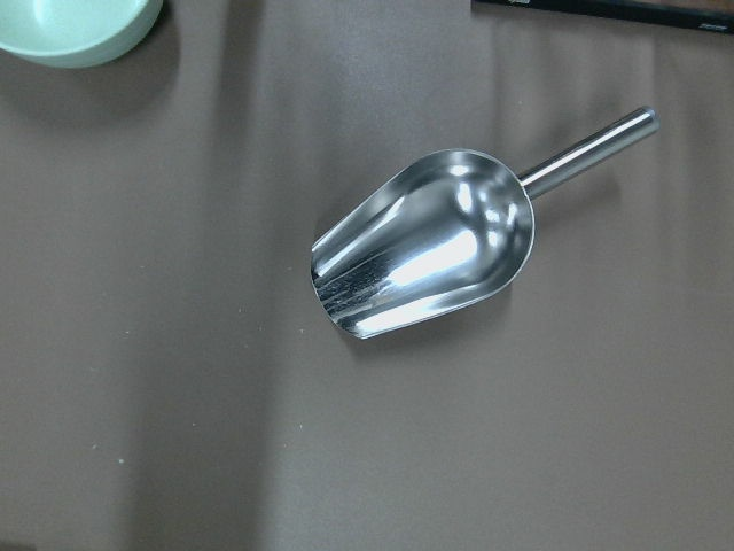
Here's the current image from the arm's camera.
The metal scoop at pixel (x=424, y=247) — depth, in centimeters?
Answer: That's 34.2 cm.
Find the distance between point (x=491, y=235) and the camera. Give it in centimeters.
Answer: 34.0 cm, roughly.
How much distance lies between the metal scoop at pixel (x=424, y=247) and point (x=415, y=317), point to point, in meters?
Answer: Somewhere around 0.046 m.
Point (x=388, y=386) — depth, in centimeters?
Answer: About 35.6 cm from the camera.
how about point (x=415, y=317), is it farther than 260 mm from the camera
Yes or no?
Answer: yes
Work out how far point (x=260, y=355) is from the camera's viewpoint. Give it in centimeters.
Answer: About 35.4 cm from the camera.
